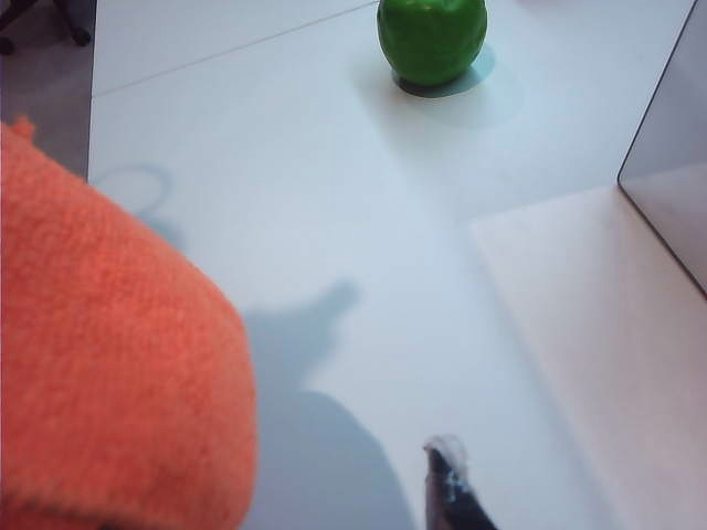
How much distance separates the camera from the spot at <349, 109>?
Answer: About 39.7 centimetres from the camera.
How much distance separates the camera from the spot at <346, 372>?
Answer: About 27.3 centimetres from the camera.
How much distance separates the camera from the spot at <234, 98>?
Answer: About 43.3 centimetres from the camera.
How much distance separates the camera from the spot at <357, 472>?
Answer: About 24.3 centimetres from the camera.
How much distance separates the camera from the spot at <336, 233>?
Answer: About 32.9 centimetres from the camera.
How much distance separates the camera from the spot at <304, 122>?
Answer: About 39.9 centimetres from the camera.
